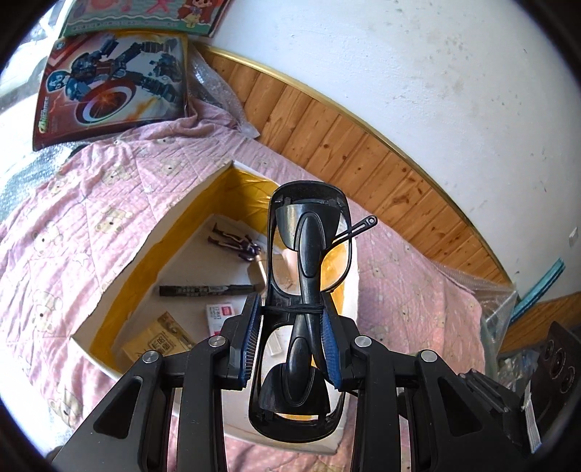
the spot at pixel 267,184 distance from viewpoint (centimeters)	31.1
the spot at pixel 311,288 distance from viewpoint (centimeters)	11.7
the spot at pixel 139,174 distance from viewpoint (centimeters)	34.3
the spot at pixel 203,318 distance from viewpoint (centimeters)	25.8
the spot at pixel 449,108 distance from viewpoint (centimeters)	42.2
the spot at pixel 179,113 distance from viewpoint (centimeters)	45.9
